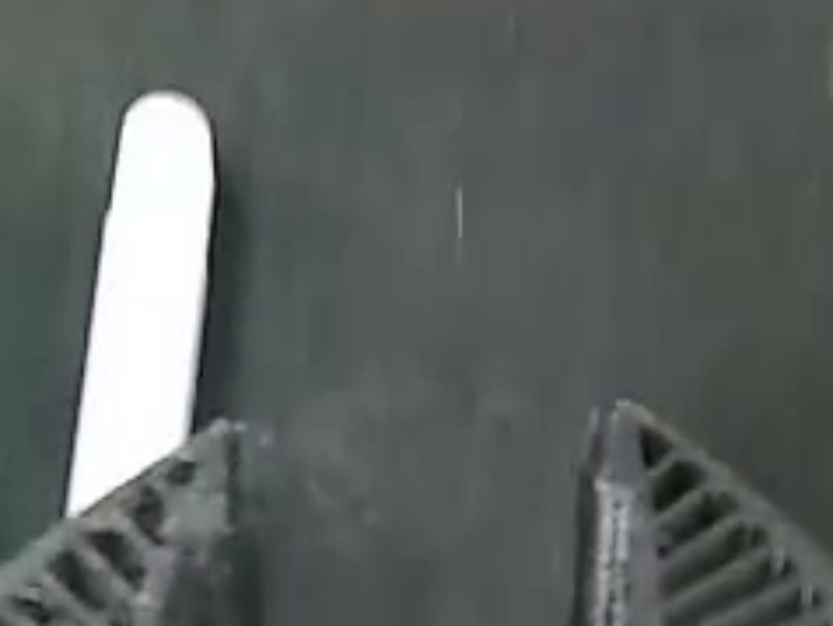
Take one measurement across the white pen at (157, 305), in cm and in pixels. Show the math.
Physical size ≈ 1.5 cm
Opposite edges: (94, 298), (205, 312)
Apparent size = √((205 - 94)² + (312 - 298)²) = 112 px
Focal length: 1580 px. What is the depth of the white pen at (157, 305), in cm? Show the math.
Distance from the camera = focal length · physical size / apparent size = 1580 · 1.5 / 112 = 21.2 cm
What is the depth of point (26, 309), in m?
0.205
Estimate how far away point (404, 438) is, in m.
0.195
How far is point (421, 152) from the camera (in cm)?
20.4
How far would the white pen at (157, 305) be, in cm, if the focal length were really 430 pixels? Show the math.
Distance from the camera = focal length · physical size / apparent size = 430 · 1.5 / 112 = 5.8 cm
